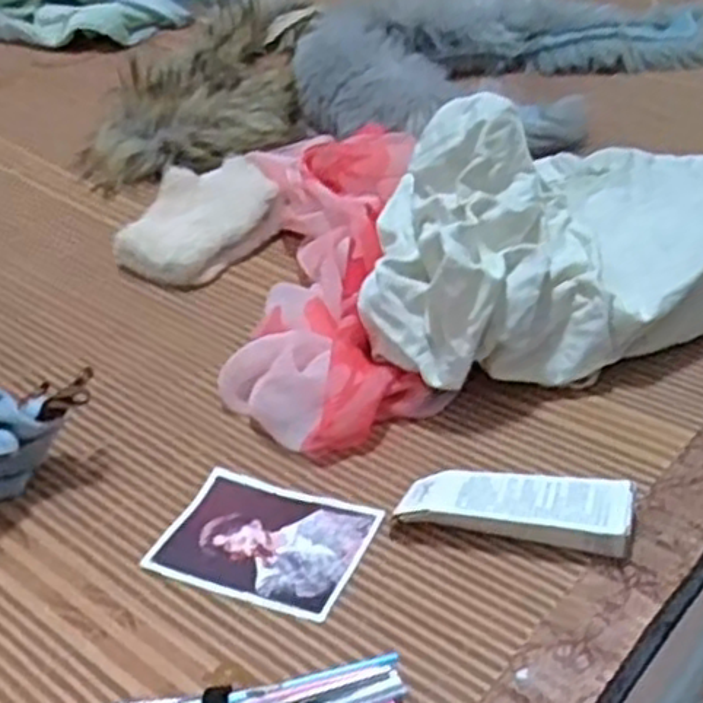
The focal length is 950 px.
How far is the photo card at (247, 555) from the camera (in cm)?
50.1
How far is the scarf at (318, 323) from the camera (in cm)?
67.0
